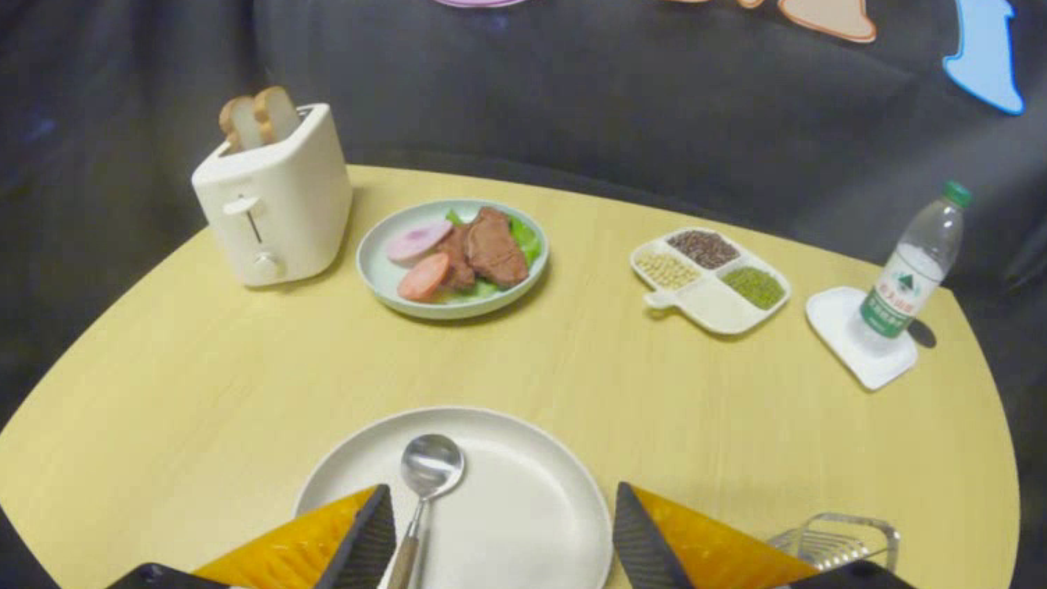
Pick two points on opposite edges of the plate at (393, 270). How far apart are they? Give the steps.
Physical size ~ 21.3 cm
Edge pixels: (357, 259), (547, 259)
Apparent size = 547 - 357 = 190 px
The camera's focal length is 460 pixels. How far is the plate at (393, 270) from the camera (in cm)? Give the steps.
Depth = focal length * physical size / apparent size = 460 * 21.3 / 190 = 51.6 cm
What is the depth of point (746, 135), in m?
0.53
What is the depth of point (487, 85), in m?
0.62
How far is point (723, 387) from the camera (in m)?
0.36
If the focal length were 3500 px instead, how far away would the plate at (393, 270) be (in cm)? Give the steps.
Depth = focal length * physical size / apparent size = 3500 * 21.3 / 190 = 392.4 cm
